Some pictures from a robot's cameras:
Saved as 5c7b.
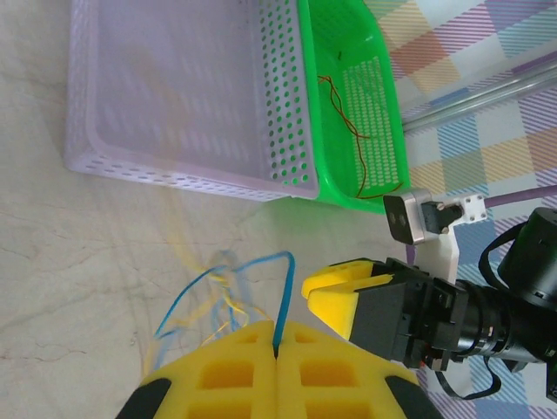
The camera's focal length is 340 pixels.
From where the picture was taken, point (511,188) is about 0.724 m away.
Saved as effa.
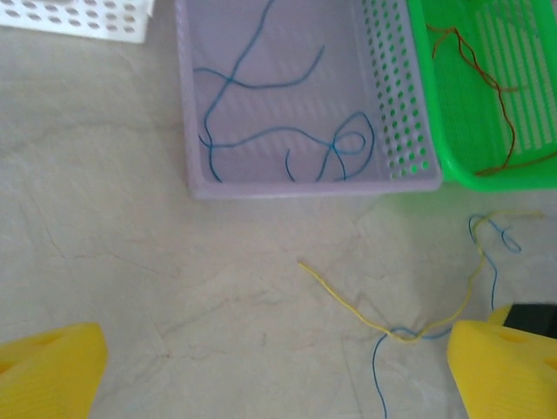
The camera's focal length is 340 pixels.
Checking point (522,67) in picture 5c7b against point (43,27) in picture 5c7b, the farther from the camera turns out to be point (522,67) in picture 5c7b.
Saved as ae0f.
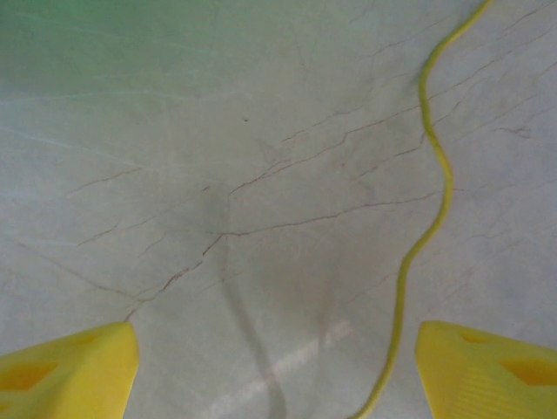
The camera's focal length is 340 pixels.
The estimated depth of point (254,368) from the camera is 0.127 m.
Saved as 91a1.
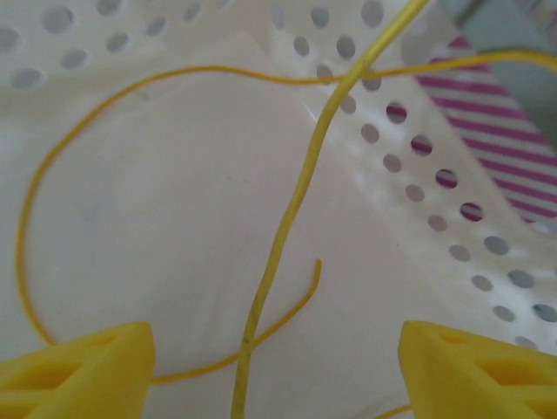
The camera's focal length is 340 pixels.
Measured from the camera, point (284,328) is 0.127 m away.
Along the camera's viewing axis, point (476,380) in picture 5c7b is 0.672 m out.
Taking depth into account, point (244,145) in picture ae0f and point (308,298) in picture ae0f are 0.062 m apart.
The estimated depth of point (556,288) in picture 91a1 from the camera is 0.128 m.
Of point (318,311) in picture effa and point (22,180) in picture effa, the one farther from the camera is point (318,311) in picture effa.
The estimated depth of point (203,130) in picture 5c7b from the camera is 0.395 m.
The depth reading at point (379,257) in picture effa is 0.401 m.
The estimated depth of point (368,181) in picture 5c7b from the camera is 0.605 m.
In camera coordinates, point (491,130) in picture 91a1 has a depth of 0.124 m.
